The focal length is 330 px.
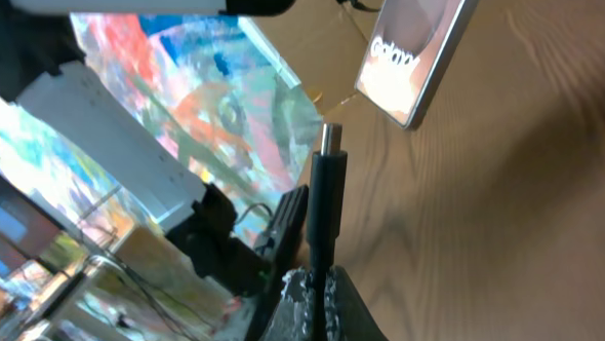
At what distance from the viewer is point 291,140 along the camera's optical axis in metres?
1.022

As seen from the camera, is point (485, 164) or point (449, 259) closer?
point (449, 259)

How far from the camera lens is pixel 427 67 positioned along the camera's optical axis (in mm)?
168

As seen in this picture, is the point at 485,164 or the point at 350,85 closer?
the point at 485,164

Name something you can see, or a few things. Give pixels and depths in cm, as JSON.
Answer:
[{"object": "charger", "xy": [323, 200], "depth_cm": 8.9}]

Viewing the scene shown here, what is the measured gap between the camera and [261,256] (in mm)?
490

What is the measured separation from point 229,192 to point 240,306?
842 mm

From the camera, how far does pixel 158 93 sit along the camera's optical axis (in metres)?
1.052

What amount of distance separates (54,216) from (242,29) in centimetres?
125.7

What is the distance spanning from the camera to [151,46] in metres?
0.952

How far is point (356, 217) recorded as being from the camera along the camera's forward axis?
0.463m

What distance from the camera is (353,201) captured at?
498 millimetres

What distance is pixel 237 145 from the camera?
1094 mm

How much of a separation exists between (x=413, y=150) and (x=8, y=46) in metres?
0.468

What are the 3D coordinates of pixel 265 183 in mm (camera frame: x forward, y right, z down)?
(1165, -129, 45)

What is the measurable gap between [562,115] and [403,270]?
240 millimetres

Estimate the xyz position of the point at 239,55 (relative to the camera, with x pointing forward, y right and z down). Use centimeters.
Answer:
(89.9, -16.9, -30.7)

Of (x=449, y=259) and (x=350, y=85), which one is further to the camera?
(x=350, y=85)
